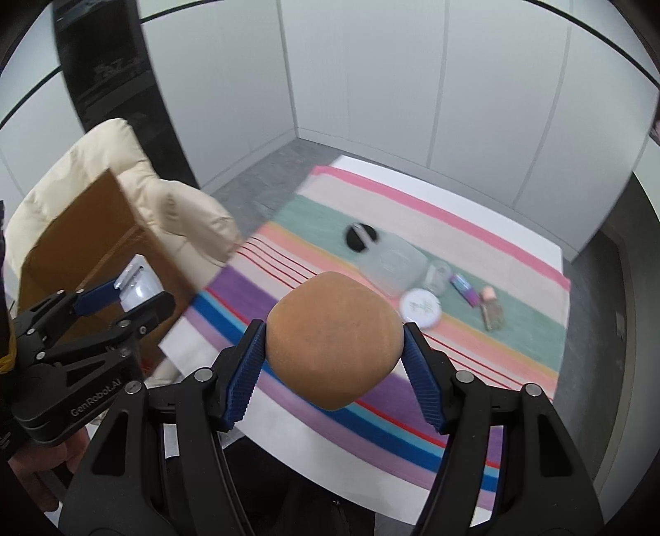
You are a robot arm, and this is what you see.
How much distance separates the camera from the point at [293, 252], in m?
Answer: 0.401 m
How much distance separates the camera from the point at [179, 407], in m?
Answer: 0.053 m
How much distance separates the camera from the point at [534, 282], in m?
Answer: 0.334 m
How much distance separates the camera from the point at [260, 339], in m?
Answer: 0.103 m
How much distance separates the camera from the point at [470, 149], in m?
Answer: 0.923 m
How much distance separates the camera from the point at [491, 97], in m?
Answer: 0.690 m
